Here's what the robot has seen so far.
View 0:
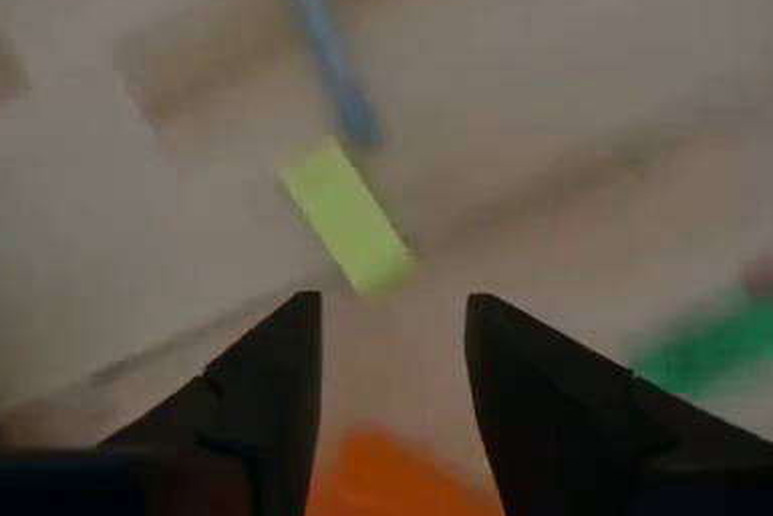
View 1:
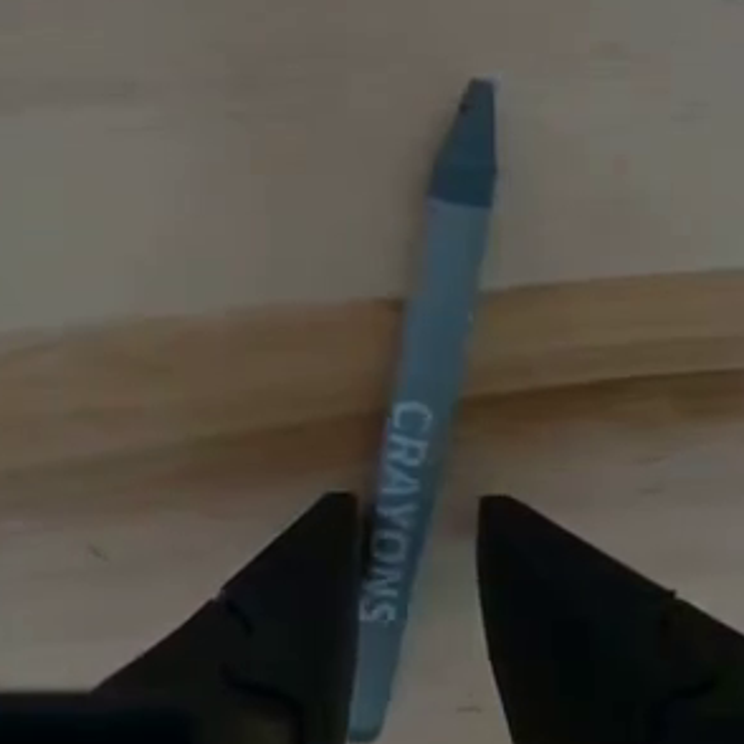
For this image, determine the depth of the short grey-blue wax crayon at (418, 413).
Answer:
10.5cm
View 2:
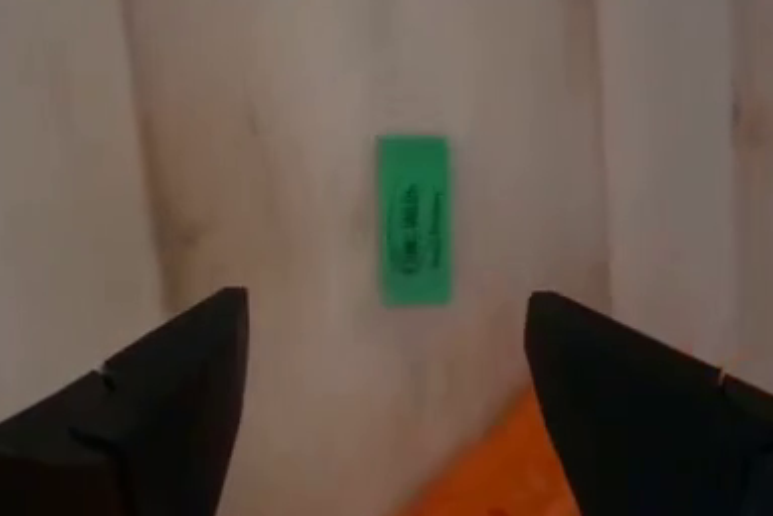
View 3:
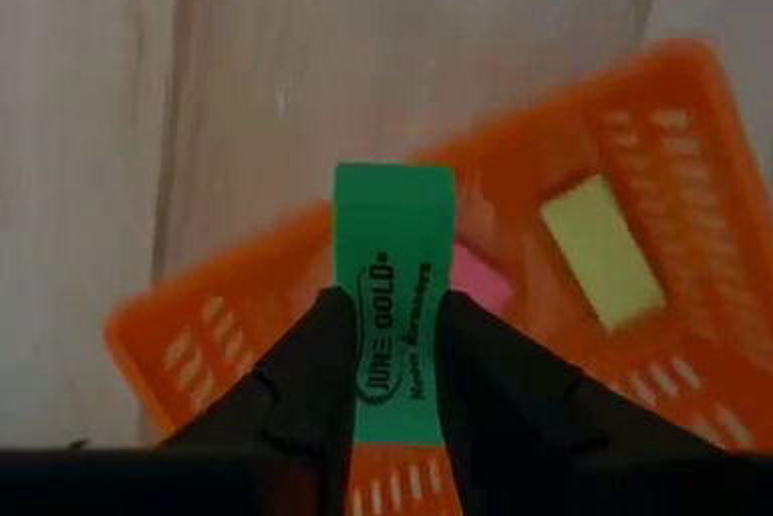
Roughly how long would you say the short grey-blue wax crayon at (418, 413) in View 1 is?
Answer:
9.5cm
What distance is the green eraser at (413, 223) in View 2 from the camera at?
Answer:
19.6cm
